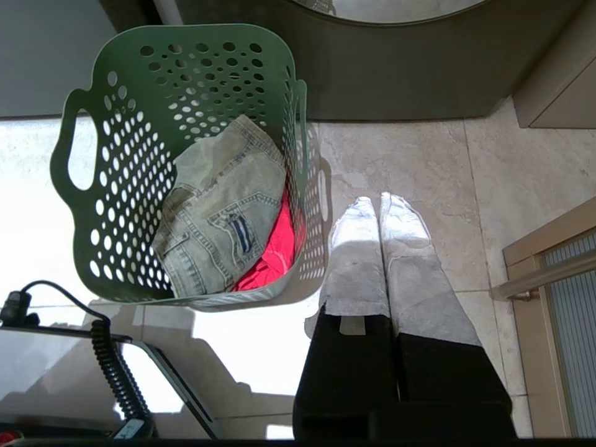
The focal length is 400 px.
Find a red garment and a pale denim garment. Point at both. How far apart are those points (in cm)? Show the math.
Red garment: pixel (274, 262), depth ≈ 69.8 cm
Pale denim garment: pixel (221, 203), depth ≈ 67.5 cm
Offset in the image plane ≈ 13.2 cm
Depth offset = 69.8 - 67.5 = 2.3 cm
Straight-line distance = √(offset in the image plane² + depth offset²) = √(13.2² + 2.3²) = 13.4 cm
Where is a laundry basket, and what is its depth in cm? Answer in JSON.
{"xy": [183, 76], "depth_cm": 67.7}
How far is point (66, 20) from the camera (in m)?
0.633
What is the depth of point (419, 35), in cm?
68.5
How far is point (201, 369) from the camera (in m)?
0.732
